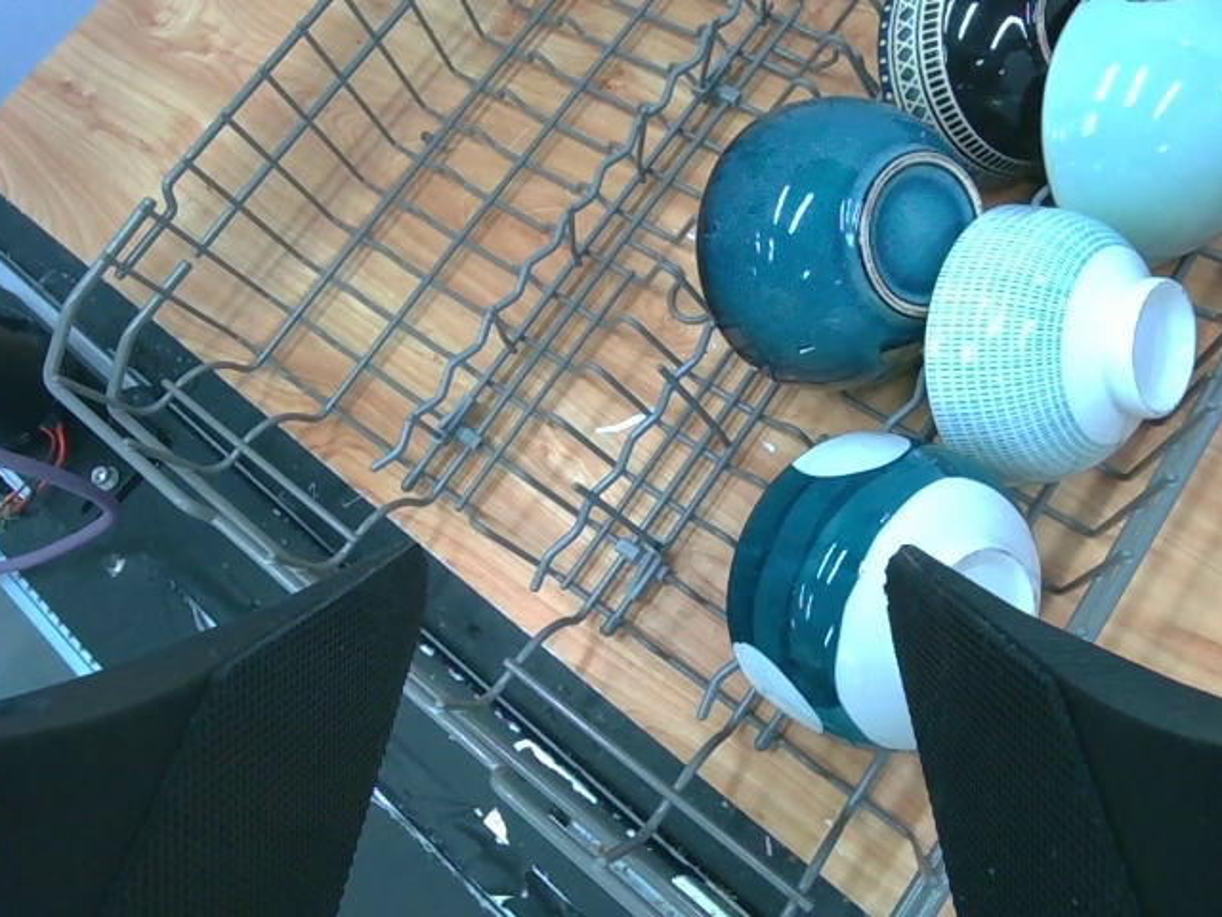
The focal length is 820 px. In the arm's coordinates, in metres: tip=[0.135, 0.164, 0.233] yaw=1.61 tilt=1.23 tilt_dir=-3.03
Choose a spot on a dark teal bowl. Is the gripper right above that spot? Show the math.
Dark teal bowl: pixel (842, 195)
Going straight down, the gripper lands at: (755, 650)
Offset right in the image: about 0.040 m
Offset up in the image: about 0.155 m
Image right, in the arm's axes = (cos(yaw), sin(yaw)) = (cos(1.61), sin(1.61)) = (-0.039, 0.999)
Image up, in the arm's axes = (-sin(yaw), cos(yaw)) = (-0.999, -0.039)
Move = offset right * image right + offset up * image up = 0.040 * (-0.039, 0.999) + 0.155 * (-0.999, -0.039) = (-0.156, 0.034) m
New position = tip + move = (0.135, 0.164) + (-0.156, 0.034) = (-0.021, 0.198) m
Length of the move = sqrt((-0.156)^2 + 0.034^2) = 0.160 m
Lined up (within 0.02 m)? 0.160 >= 0.02, so no
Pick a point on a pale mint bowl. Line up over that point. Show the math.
Pale mint bowl: pixel (1190, 104)
Going straight down, the gripper lands at: (755, 650)
Offset right in the image: about 0.165 m
Offset up in the image: about 0.187 m
Image right, in the arm's axes = (cos(yaw), sin(yaw)) = (cos(1.61), sin(1.61)) = (-0.039, 0.999)
Image up, in the arm's axes = (-sin(yaw), cos(yaw)) = (-0.999, -0.039)
Move = offset right * image right + offset up * image up = 0.165 * (-0.039, 0.999) + 0.187 * (-0.999, -0.039) = (-0.193, 0.158) m
New position = tip + move = (0.135, 0.164) + (-0.193, 0.158) = (-0.058, 0.322) m
Length of the move = sqrt((-0.193)^2 + 0.158^2) = 0.249 m
Lined up already (within 0.02 m)? 0.249 >= 0.02, so no
